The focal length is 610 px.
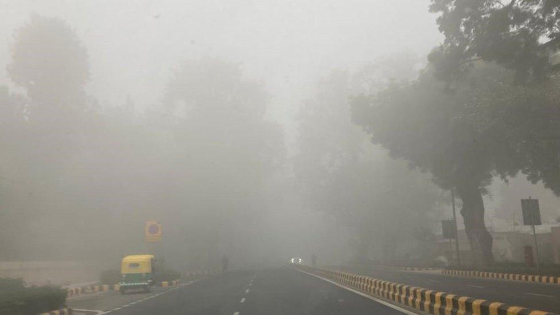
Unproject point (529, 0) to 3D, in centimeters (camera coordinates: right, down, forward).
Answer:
(1074, -674, 2631)

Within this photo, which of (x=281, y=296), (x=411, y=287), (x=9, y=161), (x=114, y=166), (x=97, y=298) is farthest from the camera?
(x=114, y=166)

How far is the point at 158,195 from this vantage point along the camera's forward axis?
197 feet

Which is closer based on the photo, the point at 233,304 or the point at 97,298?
the point at 233,304

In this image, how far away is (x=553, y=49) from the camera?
28.0m

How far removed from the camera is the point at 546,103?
2978cm

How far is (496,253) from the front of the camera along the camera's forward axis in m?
58.6

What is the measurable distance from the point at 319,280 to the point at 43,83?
2763cm

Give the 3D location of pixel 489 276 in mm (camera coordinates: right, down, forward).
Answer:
(12273, 6984, 35812)

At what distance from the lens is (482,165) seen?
38.9 m

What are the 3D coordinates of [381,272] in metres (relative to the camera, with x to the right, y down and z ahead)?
(7.31, 8.29, 44.19)

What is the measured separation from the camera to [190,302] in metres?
23.2

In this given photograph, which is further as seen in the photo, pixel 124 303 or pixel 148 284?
pixel 148 284

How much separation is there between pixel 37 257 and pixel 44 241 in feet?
7.73

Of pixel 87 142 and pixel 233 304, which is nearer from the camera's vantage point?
pixel 233 304

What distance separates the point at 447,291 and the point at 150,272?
59.9ft

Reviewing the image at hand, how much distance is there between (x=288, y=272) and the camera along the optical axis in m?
53.9

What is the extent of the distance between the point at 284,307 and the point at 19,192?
29.3 metres

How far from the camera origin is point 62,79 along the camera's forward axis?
49750 millimetres

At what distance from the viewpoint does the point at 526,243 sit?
2023 inches

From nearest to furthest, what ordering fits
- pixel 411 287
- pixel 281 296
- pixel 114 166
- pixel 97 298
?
pixel 411 287
pixel 281 296
pixel 97 298
pixel 114 166

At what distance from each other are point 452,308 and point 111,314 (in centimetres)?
1107

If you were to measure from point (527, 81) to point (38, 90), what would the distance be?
36.5 meters
